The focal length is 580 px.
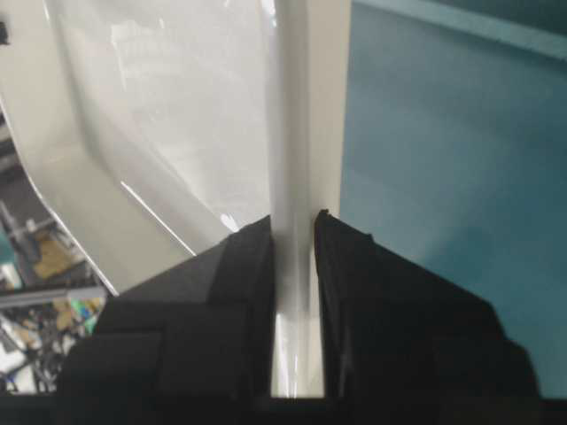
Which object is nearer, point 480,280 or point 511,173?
point 511,173

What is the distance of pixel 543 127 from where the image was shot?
0.356 meters

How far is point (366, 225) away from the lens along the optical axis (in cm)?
57.1

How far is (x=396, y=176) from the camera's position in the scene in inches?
19.75

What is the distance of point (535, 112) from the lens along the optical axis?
14.00 inches

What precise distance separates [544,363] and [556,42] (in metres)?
0.264

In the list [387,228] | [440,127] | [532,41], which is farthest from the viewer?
[387,228]

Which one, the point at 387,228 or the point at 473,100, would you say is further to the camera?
the point at 387,228

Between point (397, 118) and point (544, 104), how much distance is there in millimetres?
133

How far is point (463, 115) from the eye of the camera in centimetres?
40.2

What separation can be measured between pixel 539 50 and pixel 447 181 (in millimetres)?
141

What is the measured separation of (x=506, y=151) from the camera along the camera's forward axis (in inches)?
15.38

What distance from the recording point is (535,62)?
33.9 centimetres

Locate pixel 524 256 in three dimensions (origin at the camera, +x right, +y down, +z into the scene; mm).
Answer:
(182, 26, 427)

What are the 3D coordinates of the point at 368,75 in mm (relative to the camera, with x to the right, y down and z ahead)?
(71, -115, 457)

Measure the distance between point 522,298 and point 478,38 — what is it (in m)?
0.209

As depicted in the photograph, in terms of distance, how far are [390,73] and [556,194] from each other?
14.9cm

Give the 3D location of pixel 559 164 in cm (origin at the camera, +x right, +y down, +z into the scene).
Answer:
(17.5, -3.6, 36.0)

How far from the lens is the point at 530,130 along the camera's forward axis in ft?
1.199

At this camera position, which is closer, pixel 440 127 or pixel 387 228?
pixel 440 127

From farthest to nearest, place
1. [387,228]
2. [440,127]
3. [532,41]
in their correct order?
[387,228], [440,127], [532,41]

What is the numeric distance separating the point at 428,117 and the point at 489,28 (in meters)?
0.093

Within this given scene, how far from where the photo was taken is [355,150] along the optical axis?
1.733 ft
